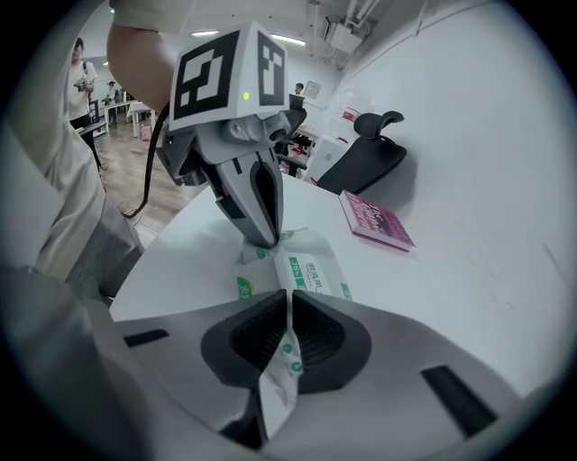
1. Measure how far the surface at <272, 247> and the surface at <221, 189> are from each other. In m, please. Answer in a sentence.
From the surface at <272, 247> to the surface at <221, 189> it is 0.084m.
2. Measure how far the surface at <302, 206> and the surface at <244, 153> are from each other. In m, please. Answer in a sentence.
From the surface at <302, 206> to the surface at <244, 153> it is 0.216m.
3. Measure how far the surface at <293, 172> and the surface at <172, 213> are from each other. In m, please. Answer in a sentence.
From the surface at <293, 172> to the surface at <172, 213> it is 1.148m.
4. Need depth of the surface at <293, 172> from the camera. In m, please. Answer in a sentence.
The distance between the camera and the surface at <293, 172> comes out to 1.030m.
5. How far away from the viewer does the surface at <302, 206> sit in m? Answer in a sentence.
In this image, the depth of the surface at <302, 206> is roughly 0.312m.
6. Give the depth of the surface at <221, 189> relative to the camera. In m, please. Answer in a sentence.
Measured from the camera, the surface at <221, 189> is 0.111m away.
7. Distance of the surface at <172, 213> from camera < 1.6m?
yes
